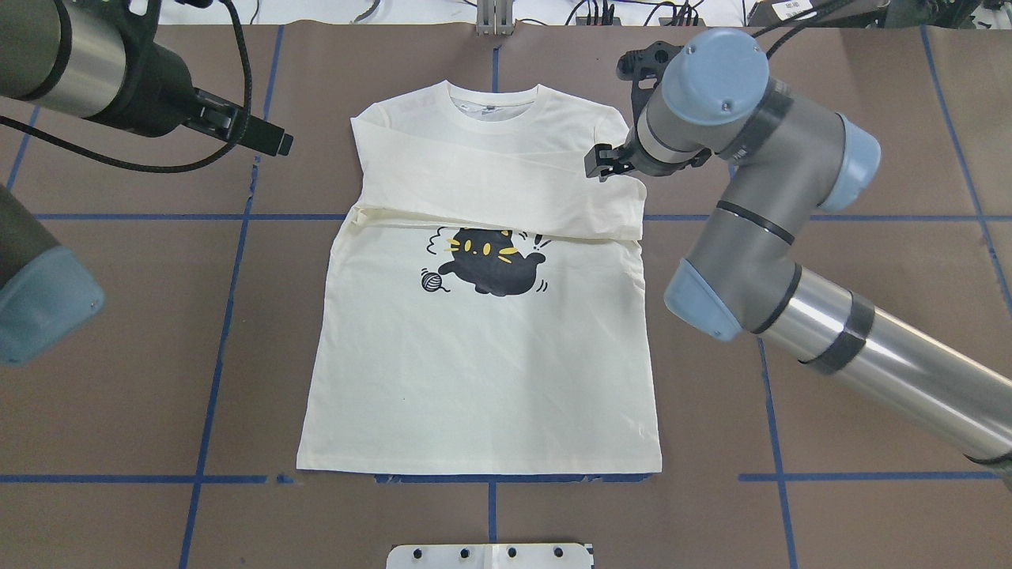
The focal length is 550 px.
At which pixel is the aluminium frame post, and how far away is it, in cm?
(494, 17), 99.1 cm
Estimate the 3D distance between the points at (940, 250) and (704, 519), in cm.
59.0
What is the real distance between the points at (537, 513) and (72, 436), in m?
0.65
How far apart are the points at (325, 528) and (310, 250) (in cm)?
40.8
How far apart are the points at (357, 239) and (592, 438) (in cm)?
47.2
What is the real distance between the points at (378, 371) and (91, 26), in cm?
53.6
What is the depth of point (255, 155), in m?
0.94
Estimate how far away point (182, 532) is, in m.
0.73
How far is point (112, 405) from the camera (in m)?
0.79
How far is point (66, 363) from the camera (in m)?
0.80
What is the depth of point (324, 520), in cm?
73.5
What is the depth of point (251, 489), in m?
0.75
